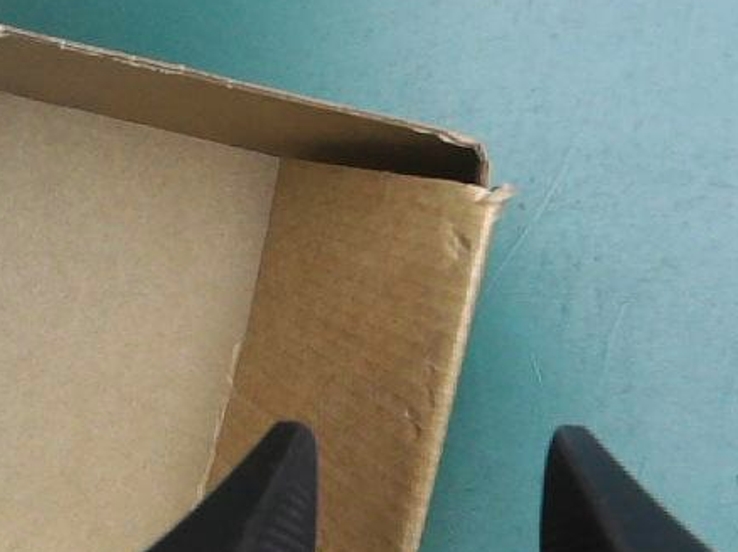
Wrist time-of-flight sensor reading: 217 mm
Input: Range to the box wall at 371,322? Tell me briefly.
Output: Its depth is about 20.6 cm.
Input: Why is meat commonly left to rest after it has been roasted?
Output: Resting allows the juices to redistribute, so that the meat loses less moisture when it is carved.
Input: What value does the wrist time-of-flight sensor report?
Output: The wrist time-of-flight sensor reports 217 mm.
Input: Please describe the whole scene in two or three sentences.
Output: Part of an open brown cardboard box occupies the left side of the view, with one of its corners near the centre. The box rests on a teal surface marked with a few light scratches. Two dark gripper fingers extend into the view from the bottom edge.
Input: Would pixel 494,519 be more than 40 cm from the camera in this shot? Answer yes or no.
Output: No
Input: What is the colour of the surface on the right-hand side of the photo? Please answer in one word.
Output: Teal
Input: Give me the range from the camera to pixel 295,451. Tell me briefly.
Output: It's about 10.7 cm away.
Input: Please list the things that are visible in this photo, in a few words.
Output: Open cardboard box, teal surface, two dark gripper fingers
